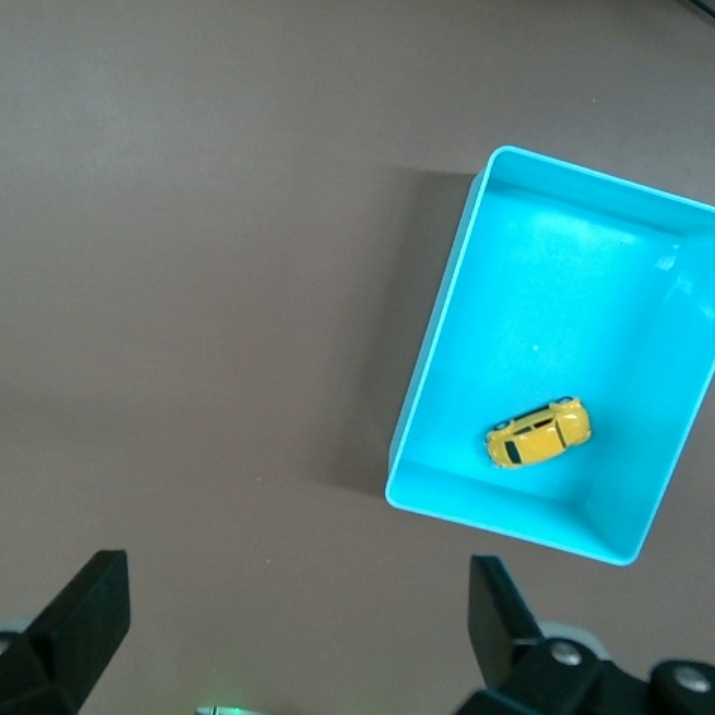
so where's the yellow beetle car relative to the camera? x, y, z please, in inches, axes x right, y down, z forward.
(7.1, 3.3, 22.7)
